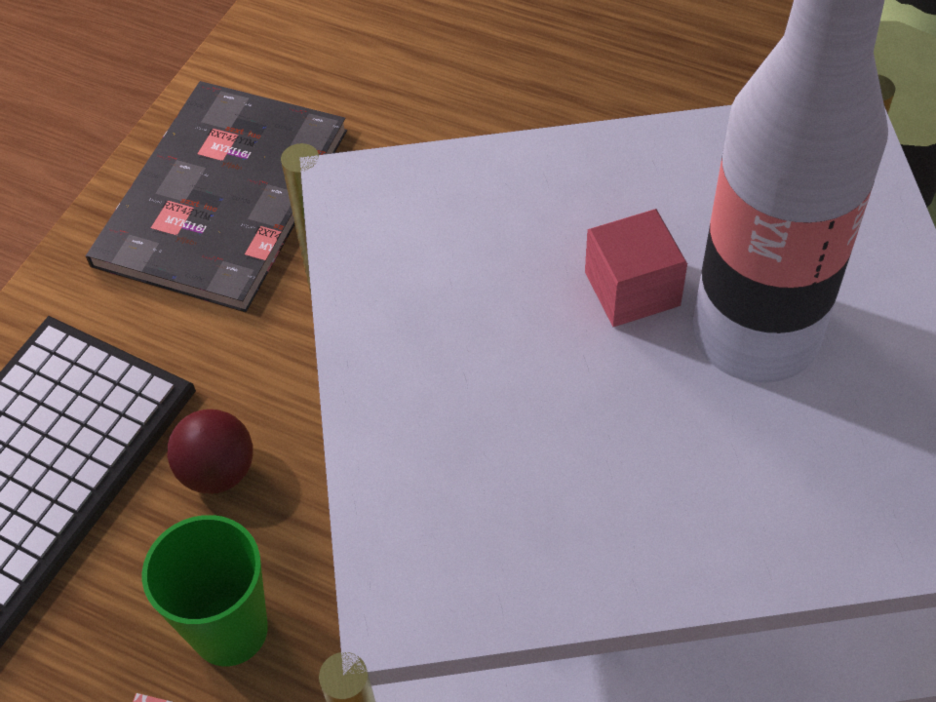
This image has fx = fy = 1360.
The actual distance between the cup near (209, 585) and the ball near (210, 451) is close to 8.6cm.
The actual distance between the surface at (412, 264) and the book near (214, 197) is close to 43.3cm.
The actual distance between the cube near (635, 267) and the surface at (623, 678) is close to 21.5cm.
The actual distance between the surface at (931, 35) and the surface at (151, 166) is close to 58.9cm.
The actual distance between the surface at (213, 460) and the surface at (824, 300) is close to 45.2cm.
